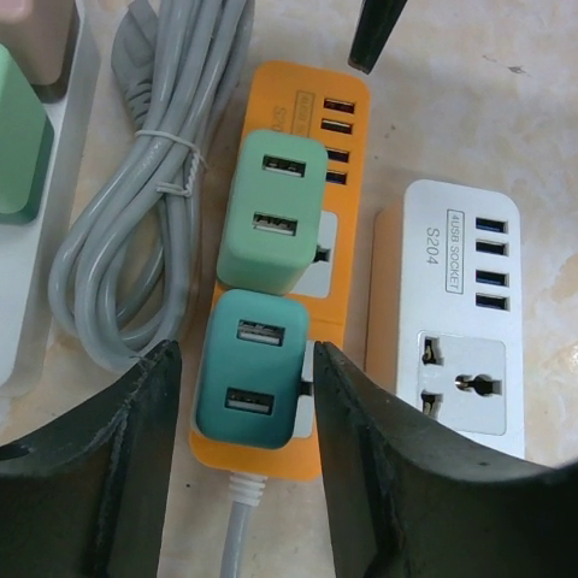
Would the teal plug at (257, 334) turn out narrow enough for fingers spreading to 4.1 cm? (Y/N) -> Y.
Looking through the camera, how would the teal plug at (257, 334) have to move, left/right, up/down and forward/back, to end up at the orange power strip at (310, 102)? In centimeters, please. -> right: 2.2; up: 8.5; forward: 6.9
